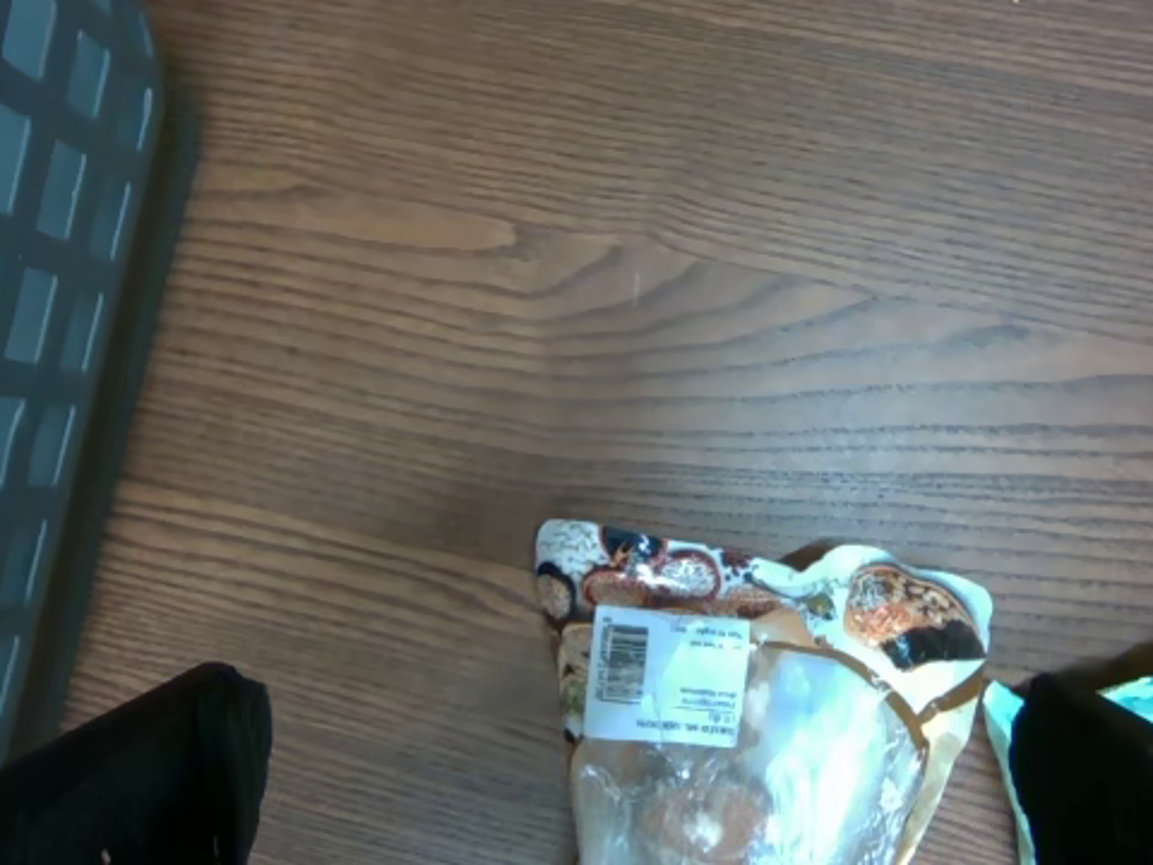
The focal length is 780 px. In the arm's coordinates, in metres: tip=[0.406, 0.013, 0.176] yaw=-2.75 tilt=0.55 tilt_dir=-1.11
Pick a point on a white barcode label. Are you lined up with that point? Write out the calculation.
White barcode label: pixel (625, 654)
Where the gripper would land: (647, 584)
Error right in the picture ≈ -0.007 m
Error up in the picture ≈ -0.021 m
Picture right, in the arm's axes = (cos(yaw), sin(yaw)) = (cos(-2.75), sin(-2.75)) = (-0.924, -0.382)
Picture up, in the arm's axes = (-sin(yaw), cos(yaw)) = (0.382, -0.924)
Move = error right × picture right + error up × picture up = -0.007 × (-0.924, -0.382) + (-0.021) × (0.382, -0.924) = (-0.002, 0.022) m
Goal = tip + move = (0.406, 0.013) + (-0.002, 0.022) = (0.404, 0.035) m
Distance to move = √((-0.002)² + 0.022²) = 0.022 m
Lined up (within 0.02 m)? 0.022 ≥ 0.02, so no
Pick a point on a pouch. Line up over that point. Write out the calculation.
Pouch: pixel (748, 719)
Where the gripper would land: (647, 584)
Error right in the picture ≈ 0.032 m
Error up in the picture ≈ -0.043 m
Picture right, in the arm's axes = (cos(yaw), sin(yaw)) = (cos(-2.75), sin(-2.75)) = (-0.924, -0.382)
Picture up, in the arm's axes = (-sin(yaw), cos(yaw)) = (0.382, -0.924)
Move = error right × picture right + error up × picture up = 0.032 × (-0.924, -0.382) + (-0.043) × (0.382, -0.924) = (-0.046, 0.028) m
Goal = tip + move = (0.406, 0.013) + (-0.046, 0.028) = (0.360, 0.041) m
Distance to move = √((-0.046)² + 0.028²) = 0.054 m
Lined up already (within 0.02 m)? 0.054 ≥ 0.02, so no
